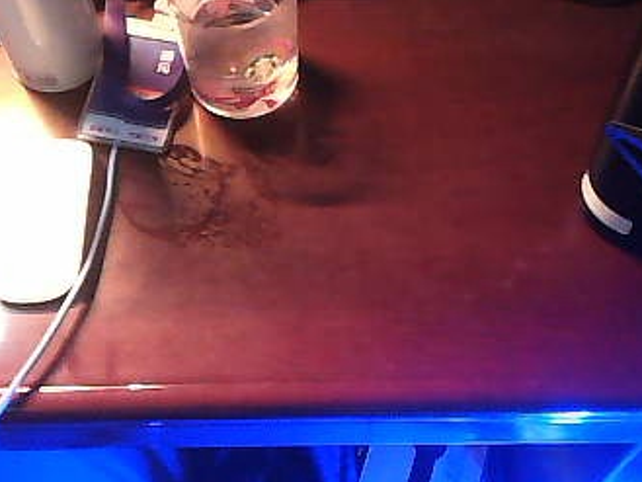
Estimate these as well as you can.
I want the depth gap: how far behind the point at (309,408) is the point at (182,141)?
Around 0.079 m.
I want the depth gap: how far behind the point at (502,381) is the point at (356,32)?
Around 0.119 m.
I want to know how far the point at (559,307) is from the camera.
Around 0.510 m.
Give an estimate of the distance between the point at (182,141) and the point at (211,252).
Around 0.085 m.
